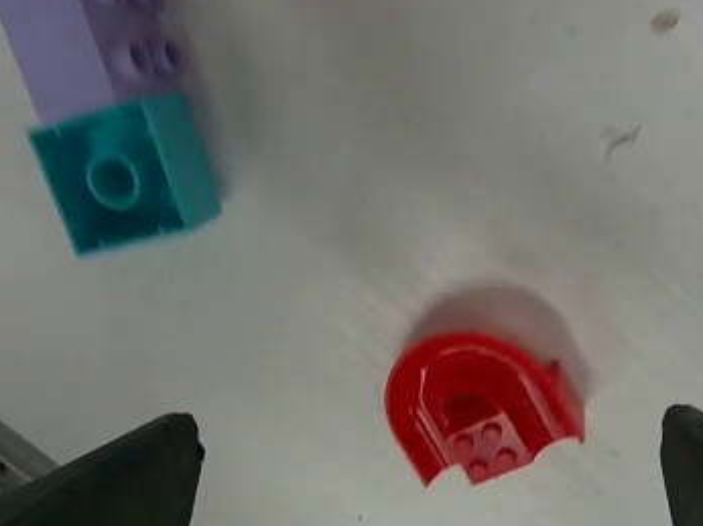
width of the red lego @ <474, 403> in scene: 4.6 cm
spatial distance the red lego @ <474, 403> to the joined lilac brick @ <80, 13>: 12.4 cm
